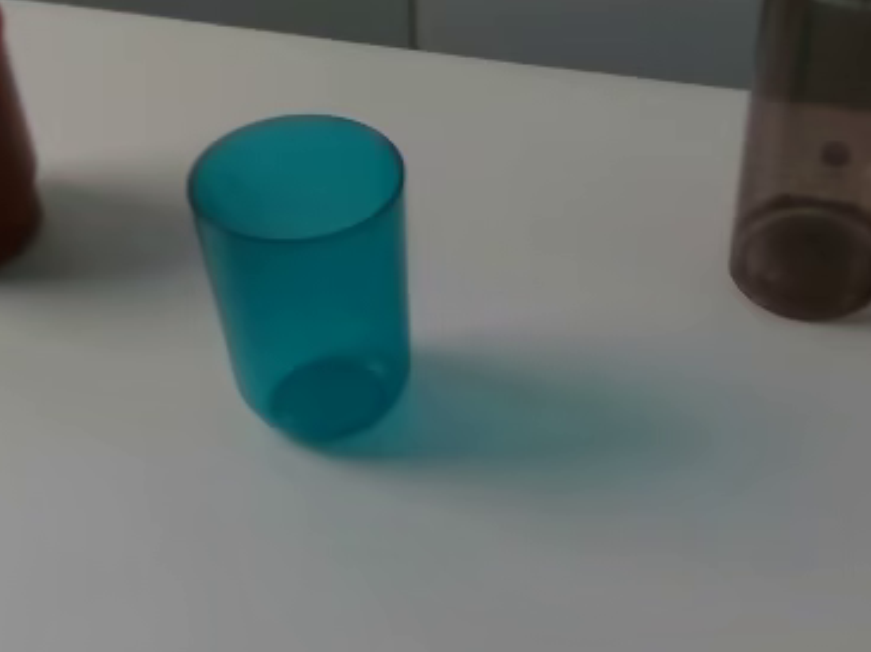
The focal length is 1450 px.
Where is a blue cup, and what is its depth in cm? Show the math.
Position in the image: (297, 197)
Endpoints: (280, 119), (358, 429)
Apparent size = √((358 − 280)² + (429 − 119)²) = 320 px
Physical size ≈ 10.4 cm
Distance = focal length × physical size ÷ apparent size = 1450 × 10.4 ÷ 320 = 47.1 cm
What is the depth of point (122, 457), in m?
0.49
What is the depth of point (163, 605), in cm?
45.3
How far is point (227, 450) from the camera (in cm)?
49.5
